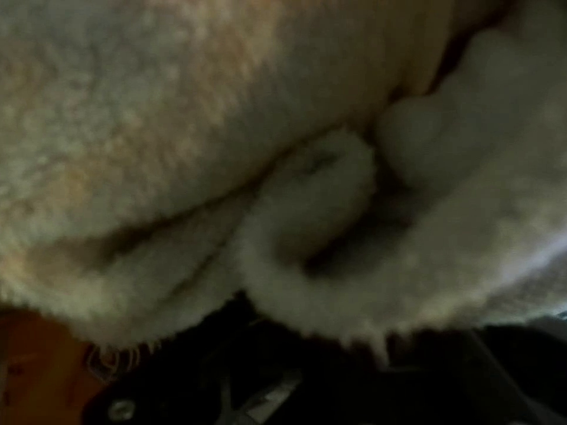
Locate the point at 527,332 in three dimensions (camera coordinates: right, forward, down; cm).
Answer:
(6.0, 10.9, 2.9)

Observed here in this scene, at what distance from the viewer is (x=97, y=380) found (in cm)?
13.7

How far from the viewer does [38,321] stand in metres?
0.142

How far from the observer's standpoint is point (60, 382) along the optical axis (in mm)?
132

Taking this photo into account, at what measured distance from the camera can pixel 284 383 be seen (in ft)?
0.402

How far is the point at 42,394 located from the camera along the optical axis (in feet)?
0.421

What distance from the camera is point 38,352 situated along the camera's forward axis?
135mm

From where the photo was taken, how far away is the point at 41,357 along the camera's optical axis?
5.30 inches

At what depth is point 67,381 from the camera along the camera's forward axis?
0.438 feet

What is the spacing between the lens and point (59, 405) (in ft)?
0.421
